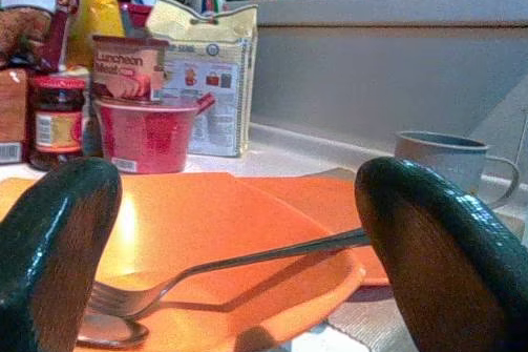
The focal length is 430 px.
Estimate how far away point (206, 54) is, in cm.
58.6
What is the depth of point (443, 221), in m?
0.071
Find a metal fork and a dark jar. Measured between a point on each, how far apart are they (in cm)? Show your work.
Metal fork: at (109, 301), depth ≈ 21.9 cm
Dark jar: at (58, 99), depth ≈ 48.2 cm
Offset in the image plane ≈ 17.5 cm
Depth offset = 48.2 - 21.9 = 26.3 cm
Distance = sqrt(offset in the image plane^2 + depth offset^2) = sqrt(17.5^2 + 26.3^2) = 31.6 cm
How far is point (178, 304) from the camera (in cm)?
23.1
